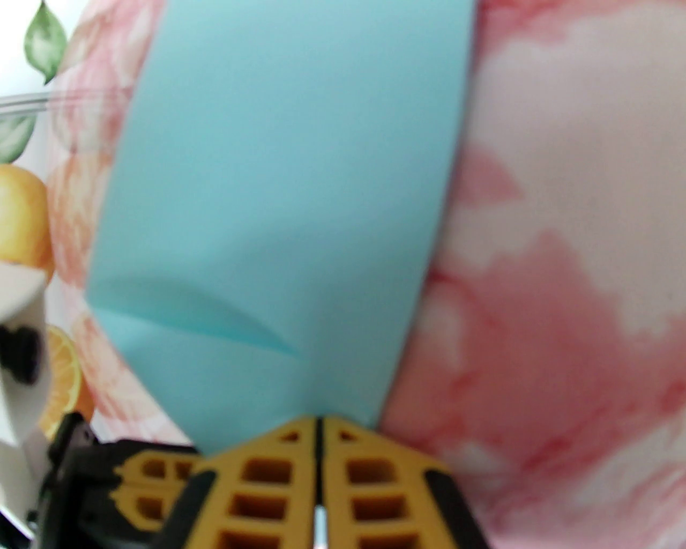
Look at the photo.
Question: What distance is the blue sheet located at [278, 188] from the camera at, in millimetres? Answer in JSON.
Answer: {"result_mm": 79}

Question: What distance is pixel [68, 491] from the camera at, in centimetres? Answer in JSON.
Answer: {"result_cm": 7.6}

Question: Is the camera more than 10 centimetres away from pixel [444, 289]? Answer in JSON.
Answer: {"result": false}

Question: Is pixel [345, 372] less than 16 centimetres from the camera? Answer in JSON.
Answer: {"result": true}

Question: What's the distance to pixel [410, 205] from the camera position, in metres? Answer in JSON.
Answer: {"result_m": 0.064}

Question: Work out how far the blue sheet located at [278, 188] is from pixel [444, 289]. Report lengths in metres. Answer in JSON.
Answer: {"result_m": 0.042}

